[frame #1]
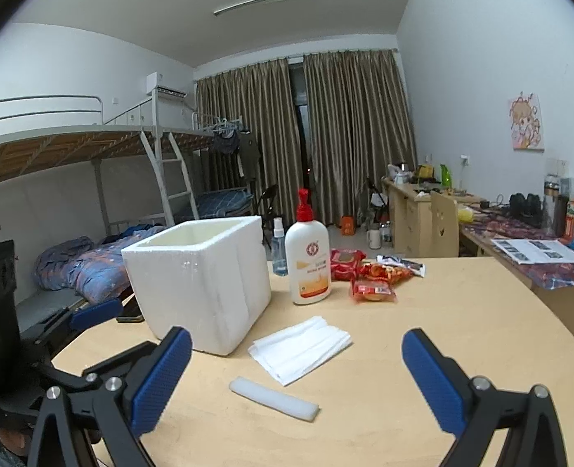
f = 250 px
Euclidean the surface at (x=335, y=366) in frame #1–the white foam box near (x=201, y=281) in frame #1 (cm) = 19.7
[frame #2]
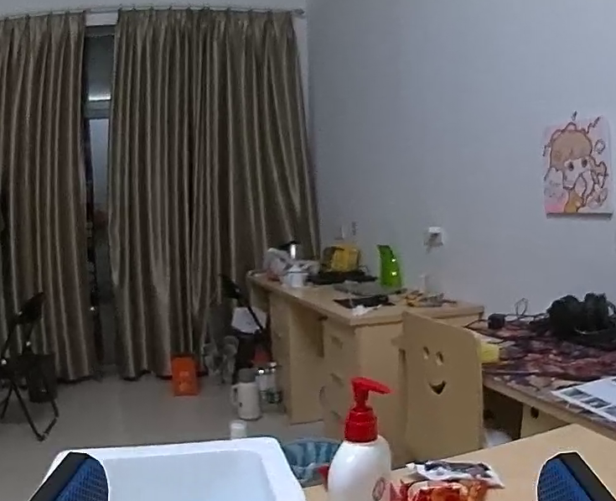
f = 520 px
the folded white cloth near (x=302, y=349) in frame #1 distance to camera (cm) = 31.4
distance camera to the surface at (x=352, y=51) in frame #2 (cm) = 311.7
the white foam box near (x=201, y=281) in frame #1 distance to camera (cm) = 28.6
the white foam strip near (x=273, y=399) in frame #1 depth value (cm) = 23.2
